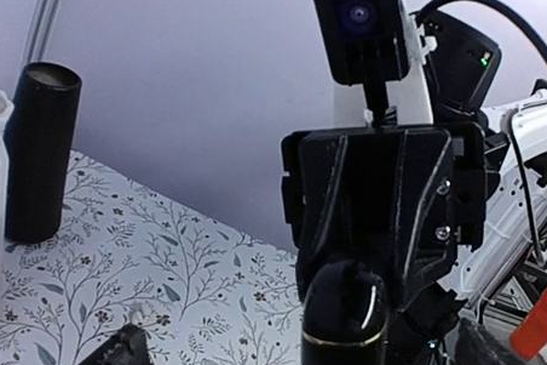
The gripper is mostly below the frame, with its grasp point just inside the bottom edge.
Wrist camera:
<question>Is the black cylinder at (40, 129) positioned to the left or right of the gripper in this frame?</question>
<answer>Left.</answer>
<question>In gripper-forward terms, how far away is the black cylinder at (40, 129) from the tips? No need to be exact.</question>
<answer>Roughly 11 in.</answer>
